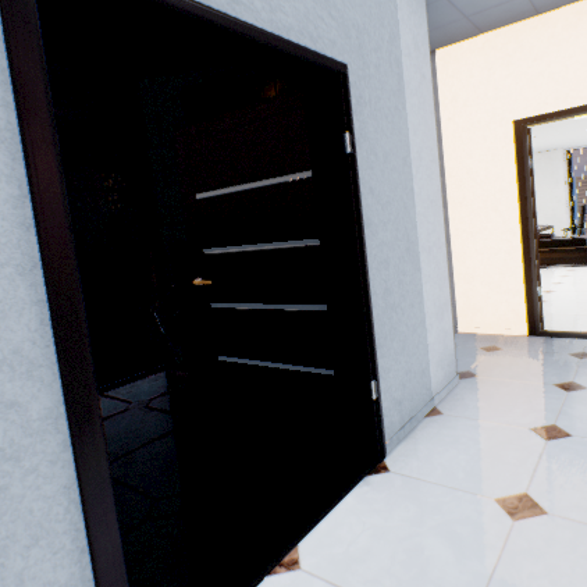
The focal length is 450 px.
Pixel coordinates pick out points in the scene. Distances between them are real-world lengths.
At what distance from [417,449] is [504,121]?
330cm

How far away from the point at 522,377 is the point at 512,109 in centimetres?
255

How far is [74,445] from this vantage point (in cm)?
124

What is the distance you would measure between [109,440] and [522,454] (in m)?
2.66

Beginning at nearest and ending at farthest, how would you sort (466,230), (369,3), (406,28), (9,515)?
(9,515) → (369,3) → (406,28) → (466,230)

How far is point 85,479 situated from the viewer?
1261 millimetres

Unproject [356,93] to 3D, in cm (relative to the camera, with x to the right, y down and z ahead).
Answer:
(35, -109, 232)

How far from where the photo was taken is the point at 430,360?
3039 millimetres

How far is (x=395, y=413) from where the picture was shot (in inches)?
104

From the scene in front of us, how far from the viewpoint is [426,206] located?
301 cm

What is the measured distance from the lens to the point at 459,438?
258 cm

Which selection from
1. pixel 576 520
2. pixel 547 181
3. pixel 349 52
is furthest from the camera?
pixel 547 181

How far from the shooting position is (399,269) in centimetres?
270

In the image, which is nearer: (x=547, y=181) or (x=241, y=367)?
(x=241, y=367)

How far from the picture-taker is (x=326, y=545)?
1.90m

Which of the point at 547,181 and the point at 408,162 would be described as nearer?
the point at 408,162

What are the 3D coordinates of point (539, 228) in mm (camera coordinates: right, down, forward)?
(5516, -1469, 9493)

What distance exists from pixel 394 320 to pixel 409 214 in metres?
0.71

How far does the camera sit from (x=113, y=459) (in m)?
2.96

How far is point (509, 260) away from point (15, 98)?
14.2 ft

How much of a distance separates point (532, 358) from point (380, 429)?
2025 mm

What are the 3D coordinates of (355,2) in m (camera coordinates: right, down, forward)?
(0.35, -1.60, 2.31)

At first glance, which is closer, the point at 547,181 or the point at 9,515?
the point at 9,515
